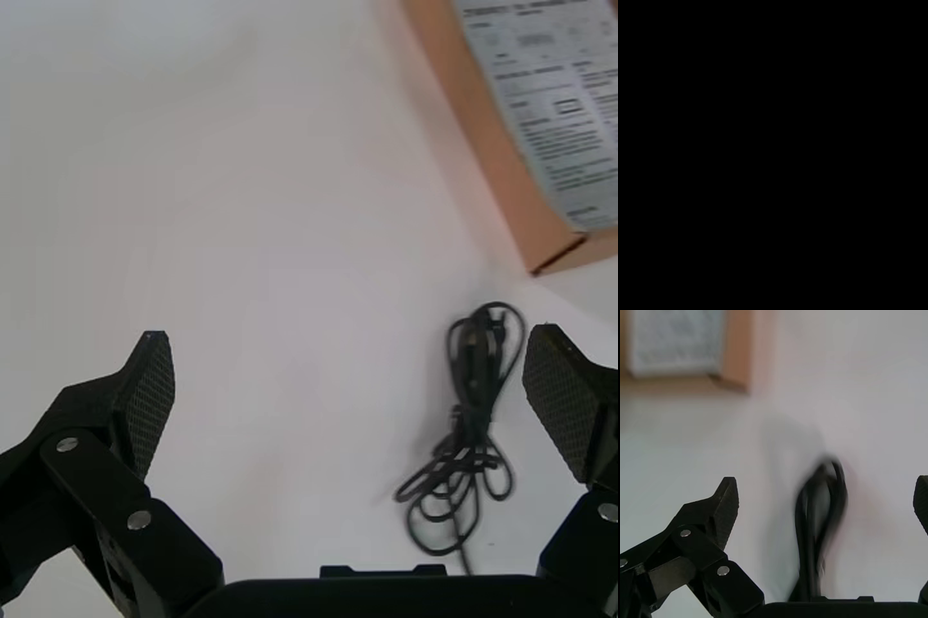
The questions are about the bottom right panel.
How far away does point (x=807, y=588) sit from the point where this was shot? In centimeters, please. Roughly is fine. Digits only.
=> 26
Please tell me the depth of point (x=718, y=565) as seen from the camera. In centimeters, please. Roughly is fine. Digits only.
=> 9
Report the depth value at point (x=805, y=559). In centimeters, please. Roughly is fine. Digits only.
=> 26
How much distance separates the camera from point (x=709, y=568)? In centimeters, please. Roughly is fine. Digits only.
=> 9
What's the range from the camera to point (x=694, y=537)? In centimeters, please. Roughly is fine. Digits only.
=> 11
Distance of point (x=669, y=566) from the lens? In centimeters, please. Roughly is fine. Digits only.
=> 10
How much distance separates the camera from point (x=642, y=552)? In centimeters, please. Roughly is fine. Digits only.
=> 10
